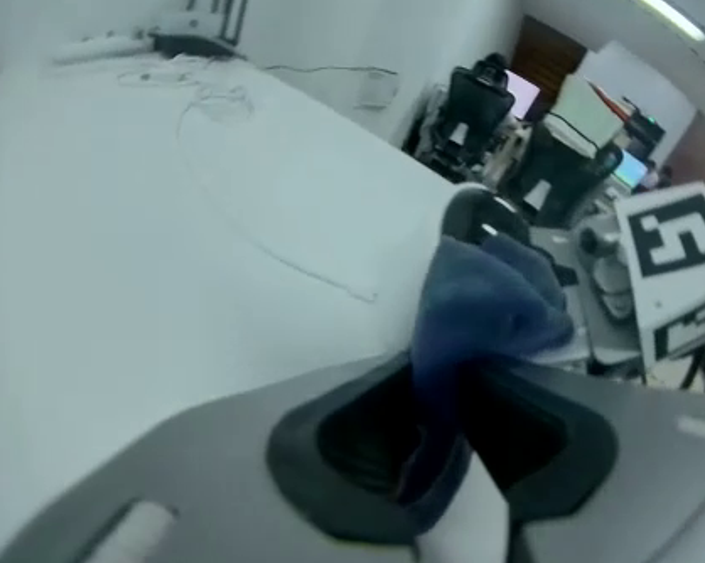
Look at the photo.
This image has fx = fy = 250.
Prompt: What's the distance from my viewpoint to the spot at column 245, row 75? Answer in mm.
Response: 445 mm

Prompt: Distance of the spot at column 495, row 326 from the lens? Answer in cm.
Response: 8.3 cm

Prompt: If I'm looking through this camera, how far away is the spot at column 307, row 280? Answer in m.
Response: 0.194 m

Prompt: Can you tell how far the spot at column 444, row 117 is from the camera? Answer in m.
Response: 1.528 m

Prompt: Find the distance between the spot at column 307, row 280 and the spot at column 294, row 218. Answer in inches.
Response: 2.7 in

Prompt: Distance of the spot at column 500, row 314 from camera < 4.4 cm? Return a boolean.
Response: False

